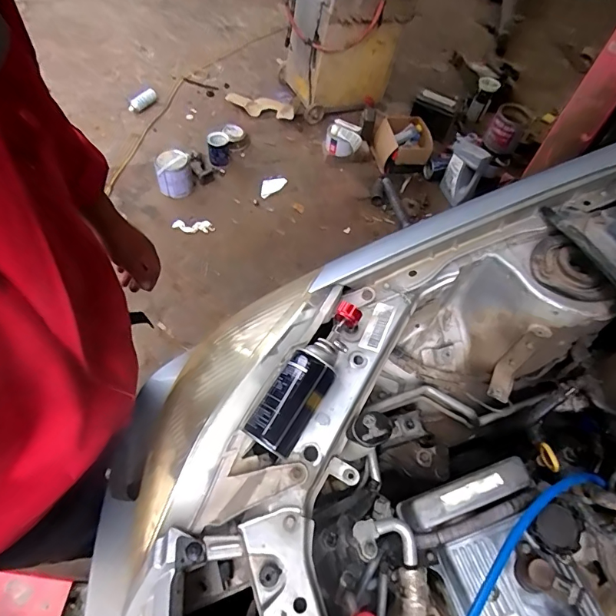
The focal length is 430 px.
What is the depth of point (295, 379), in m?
0.52
